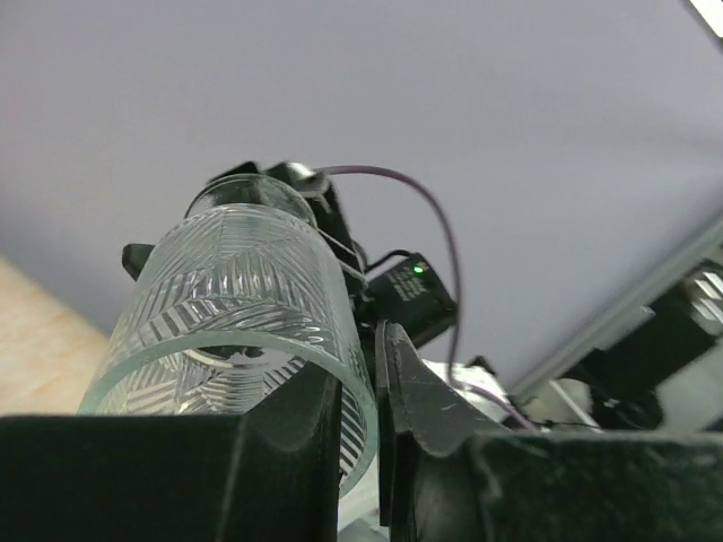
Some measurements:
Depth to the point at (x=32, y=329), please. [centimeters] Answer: 69.4 cm, roughly.
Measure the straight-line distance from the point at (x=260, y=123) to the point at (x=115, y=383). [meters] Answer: 0.679 m or so.
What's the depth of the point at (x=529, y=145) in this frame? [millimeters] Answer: 730 mm or so.
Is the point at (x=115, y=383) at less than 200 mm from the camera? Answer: Yes.
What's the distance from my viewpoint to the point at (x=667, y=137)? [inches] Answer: Close to 28.2 in.
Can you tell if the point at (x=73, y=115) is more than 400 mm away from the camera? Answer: Yes.
